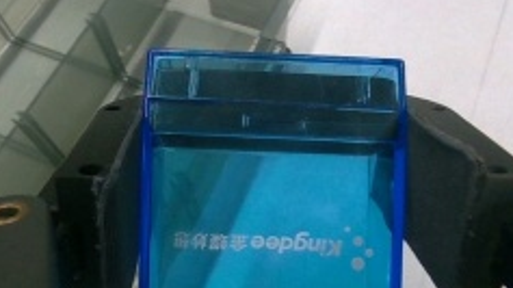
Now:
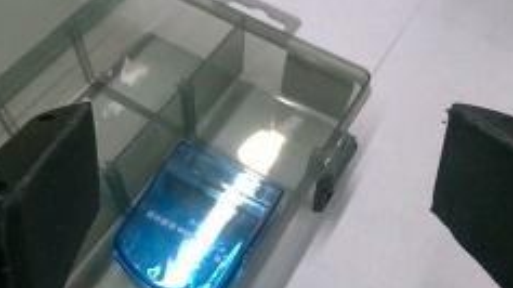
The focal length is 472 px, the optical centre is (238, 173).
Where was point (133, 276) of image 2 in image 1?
hidden
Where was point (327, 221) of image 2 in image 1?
hidden
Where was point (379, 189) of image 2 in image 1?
hidden
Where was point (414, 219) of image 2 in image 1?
hidden
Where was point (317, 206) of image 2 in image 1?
hidden
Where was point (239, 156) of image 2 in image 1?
hidden
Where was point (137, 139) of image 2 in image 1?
[50, 85]
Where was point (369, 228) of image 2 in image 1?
hidden
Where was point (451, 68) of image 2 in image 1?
out of view
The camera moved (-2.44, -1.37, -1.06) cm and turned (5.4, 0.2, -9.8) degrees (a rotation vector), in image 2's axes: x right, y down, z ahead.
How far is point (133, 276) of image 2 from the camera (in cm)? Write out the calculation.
In image 1: hidden, so can't triangulate
Depth ≈ 18.4 cm
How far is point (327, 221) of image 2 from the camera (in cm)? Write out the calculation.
In image 1: hidden, so can't triangulate
Depth ≈ 21.1 cm
